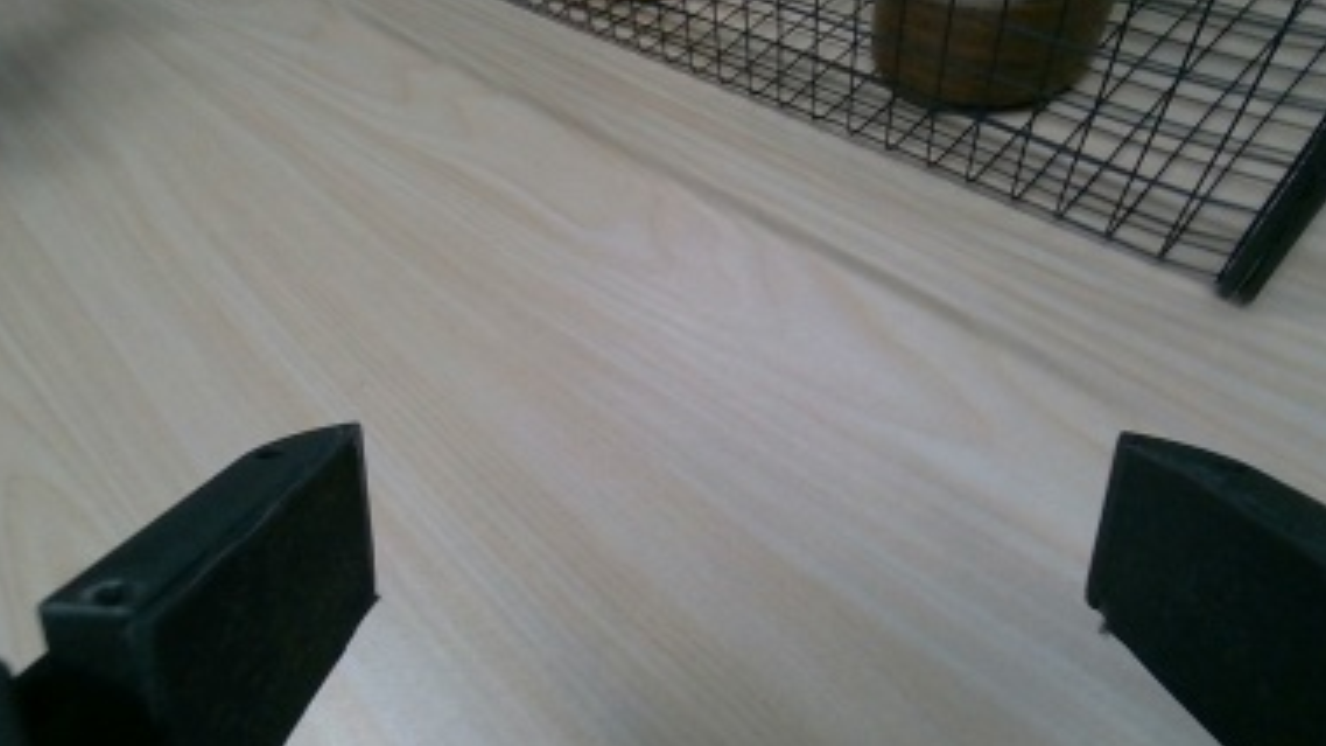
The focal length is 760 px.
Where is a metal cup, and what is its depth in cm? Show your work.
Location: (984, 33)
Edges: (872, 42), (1096, 42)
Size in pixels = 1096 − 872 = 224 px
Physical size ≈ 6.3 cm
Distance from the camera = focal length × physical size ÷ size in pixels = 760 × 6.3 ÷ 224 = 21.4 cm
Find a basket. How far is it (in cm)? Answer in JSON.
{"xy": [1296, 187], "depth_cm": 15.3}
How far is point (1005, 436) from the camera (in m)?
0.17
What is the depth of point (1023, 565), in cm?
15.2
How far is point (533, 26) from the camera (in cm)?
30.7
